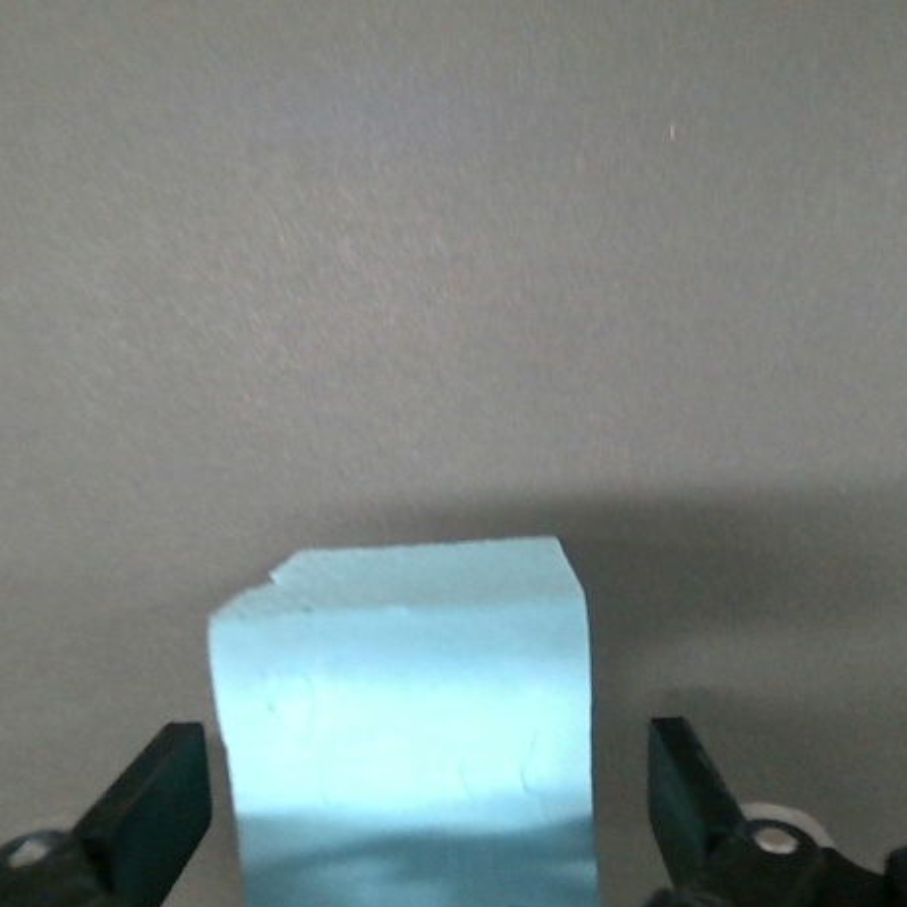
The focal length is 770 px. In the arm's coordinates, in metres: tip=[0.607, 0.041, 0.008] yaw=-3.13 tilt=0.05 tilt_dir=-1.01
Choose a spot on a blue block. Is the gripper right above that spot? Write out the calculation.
Blue block: pixel (405, 685)
Spot straight below the gripper: (431, 770)
Gap right in the image ≈ 0.001 m
Gap up in the image ≈ 0.034 m
Image right, in the arm's axes = (cos(yaw), sin(yaw)) = (cos(-3.13), sin(-3.13)) = (-1.000, -0.012)
Image up, in the arm's axes = (-sin(yaw), cos(yaw)) = (0.012, -1.000)
Move = gap right × image right + gap up × image up = 0.001 × (-1.000, -0.012) + 0.034 × (0.012, -1.000) = (-0.001, -0.034) m
Target = tip + move = (0.607, 0.041) + (-0.001, -0.034) = (0.606, 0.007) m
Distance to move = √((-0.001)² + (-0.034)²) = 0.034 m
Lined up (within 0.02 m)? 0.034 ≥ 0.02, so no
